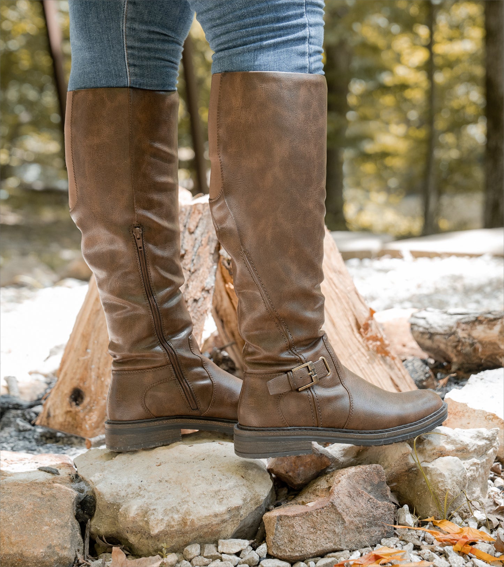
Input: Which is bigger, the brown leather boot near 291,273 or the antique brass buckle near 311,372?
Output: the brown leather boot
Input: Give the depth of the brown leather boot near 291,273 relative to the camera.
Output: approx. 100.8 centimeters
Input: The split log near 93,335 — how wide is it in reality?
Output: approx. 21.0 centimeters
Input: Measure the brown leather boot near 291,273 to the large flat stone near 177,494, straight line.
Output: approx. 31.1 centimeters
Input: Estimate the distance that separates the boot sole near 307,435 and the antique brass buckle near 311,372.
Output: approx. 8.1 centimeters
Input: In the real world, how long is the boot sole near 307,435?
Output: approx. 26.6 centimeters
